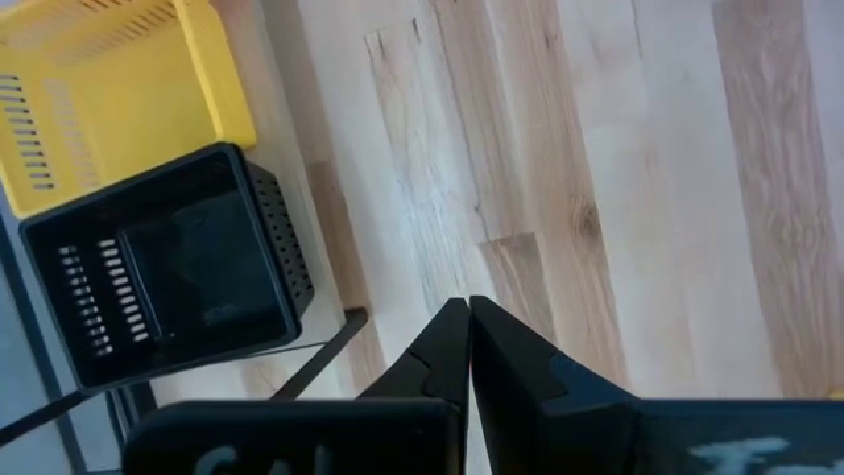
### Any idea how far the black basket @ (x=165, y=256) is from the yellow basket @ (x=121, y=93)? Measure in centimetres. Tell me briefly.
Taking depth into account, the black basket @ (x=165, y=256) and the yellow basket @ (x=121, y=93) are 12.0 centimetres apart.

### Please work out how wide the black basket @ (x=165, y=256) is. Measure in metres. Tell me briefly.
In reality, the black basket @ (x=165, y=256) is 0.153 metres wide.

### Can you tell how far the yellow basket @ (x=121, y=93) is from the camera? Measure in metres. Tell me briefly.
From where the picture was taken, the yellow basket @ (x=121, y=93) is about 0.302 metres away.

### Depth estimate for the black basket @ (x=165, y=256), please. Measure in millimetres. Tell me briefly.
From where the picture was taken, the black basket @ (x=165, y=256) is about 309 millimetres away.

